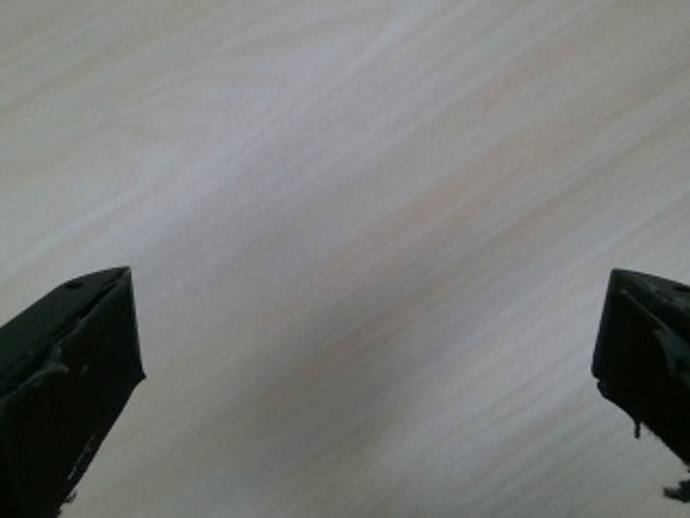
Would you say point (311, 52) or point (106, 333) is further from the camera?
point (311, 52)

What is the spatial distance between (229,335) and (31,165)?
106 millimetres

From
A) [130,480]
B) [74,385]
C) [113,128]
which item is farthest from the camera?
[113,128]

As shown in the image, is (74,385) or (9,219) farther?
(9,219)

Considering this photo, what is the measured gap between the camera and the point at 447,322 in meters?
0.18

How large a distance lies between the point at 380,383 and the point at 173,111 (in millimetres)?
134

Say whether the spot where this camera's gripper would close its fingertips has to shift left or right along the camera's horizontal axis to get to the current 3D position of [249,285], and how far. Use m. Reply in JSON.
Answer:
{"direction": "left", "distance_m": 0.041}

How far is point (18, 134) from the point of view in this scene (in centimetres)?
18.1

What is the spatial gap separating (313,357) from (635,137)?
155 millimetres

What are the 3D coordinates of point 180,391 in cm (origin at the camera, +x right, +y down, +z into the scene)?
(-6.0, 4.8, 16.8)

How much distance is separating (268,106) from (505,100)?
0.10m

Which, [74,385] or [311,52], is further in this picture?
[311,52]

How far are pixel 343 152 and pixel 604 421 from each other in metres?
0.14

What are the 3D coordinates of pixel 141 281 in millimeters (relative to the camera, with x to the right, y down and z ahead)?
(-78, 9, 175)

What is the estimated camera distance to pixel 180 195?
0.593ft

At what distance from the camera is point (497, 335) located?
0.18 meters

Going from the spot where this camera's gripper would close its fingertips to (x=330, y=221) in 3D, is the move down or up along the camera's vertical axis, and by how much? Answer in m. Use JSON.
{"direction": "up", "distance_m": 0.022}

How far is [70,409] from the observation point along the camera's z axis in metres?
0.07

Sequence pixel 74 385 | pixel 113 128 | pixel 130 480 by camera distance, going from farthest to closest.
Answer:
pixel 113 128 > pixel 130 480 > pixel 74 385

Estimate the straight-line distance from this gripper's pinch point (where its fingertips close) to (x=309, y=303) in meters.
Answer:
0.06

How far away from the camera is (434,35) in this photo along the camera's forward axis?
7.72 inches

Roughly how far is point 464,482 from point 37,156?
20.4cm

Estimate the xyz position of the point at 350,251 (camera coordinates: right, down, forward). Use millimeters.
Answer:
(2, -3, 179)

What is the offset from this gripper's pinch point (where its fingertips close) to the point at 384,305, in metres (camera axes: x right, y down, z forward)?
(0.010, 0.010, 0.062)

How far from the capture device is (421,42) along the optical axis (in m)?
0.20

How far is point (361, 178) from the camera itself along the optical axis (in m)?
0.18

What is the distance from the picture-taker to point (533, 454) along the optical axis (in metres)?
0.17
